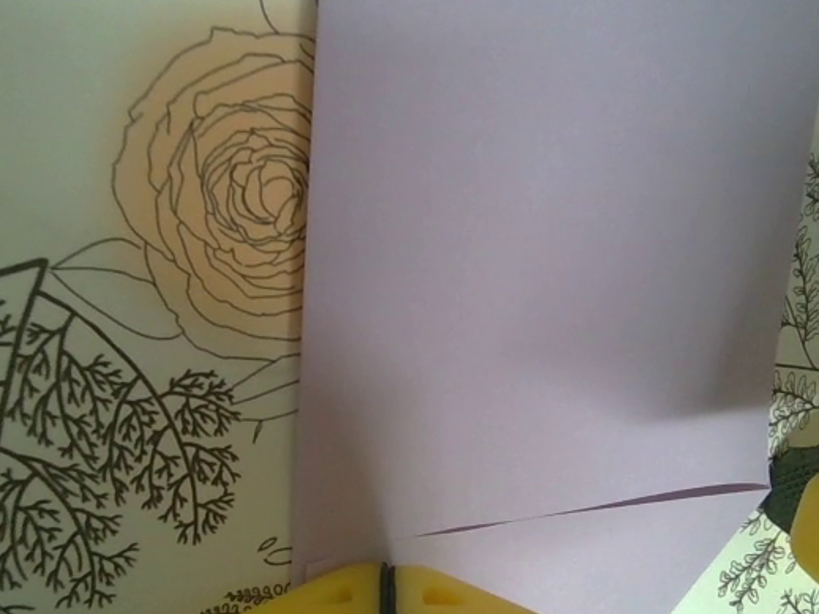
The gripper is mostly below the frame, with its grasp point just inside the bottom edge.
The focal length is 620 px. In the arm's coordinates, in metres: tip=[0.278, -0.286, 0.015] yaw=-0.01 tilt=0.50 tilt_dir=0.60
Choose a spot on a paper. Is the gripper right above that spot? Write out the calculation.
Paper: pixel (556, 179)
Where the gripper would land: (381, 590)
Error right in the image ~ 0.029 m
Error up in the image ~ 0.061 m
Image right, in the arm's axes = (cos(yaw), sin(yaw)) = (cos(-0.01), sin(-0.01)) = (1.000, -0.010)
Image up, in the arm's axes = (-sin(yaw), cos(yaw)) = (0.010, 1.000)
Move = error right * image right + error up * image up = 0.029 * (1.000, -0.010) + 0.061 * (0.010, 1.000) = (0.030, 0.061) m
Target = tip + move = (0.278, -0.286) + (0.030, 0.061) = (0.308, -0.225) m
Distance to move = sqrt(0.030**2 + 0.061**2) = 0.068 m
Lined up (within 0.02 m)? 0.068 >= 0.02, so no
